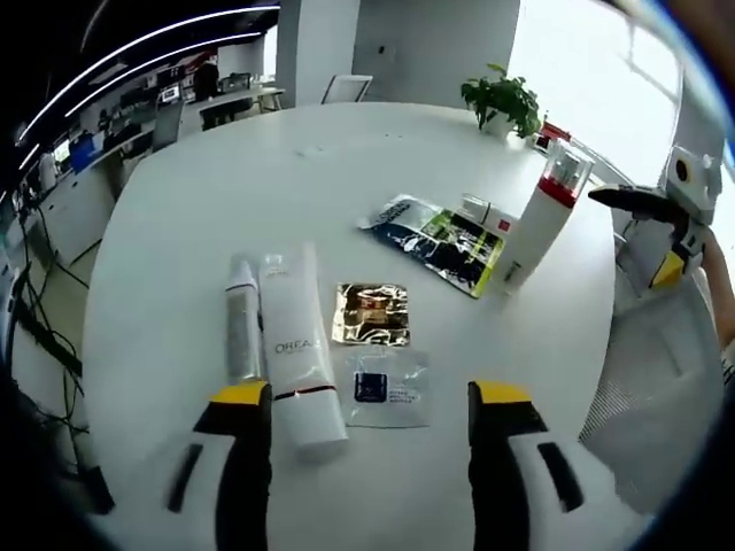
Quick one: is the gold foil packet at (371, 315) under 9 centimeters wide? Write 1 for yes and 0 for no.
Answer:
1
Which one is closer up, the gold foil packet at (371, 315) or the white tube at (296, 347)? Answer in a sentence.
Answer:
I'd say the white tube.
